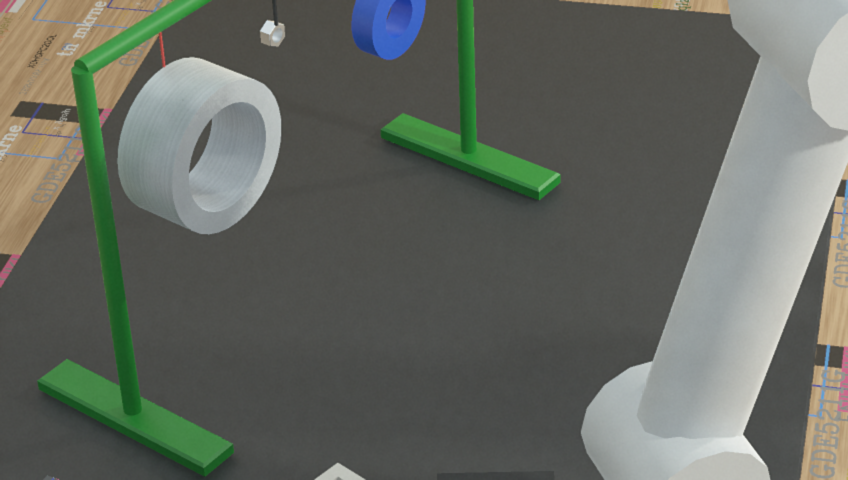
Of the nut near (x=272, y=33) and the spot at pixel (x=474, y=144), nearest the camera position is the nut near (x=272, y=33).
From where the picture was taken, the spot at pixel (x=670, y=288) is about 5.3 feet away.
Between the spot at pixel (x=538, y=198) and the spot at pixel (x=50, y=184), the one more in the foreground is the spot at pixel (x=538, y=198).
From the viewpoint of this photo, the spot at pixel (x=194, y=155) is 5.8 feet away.
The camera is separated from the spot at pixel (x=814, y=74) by 3.6 feet.
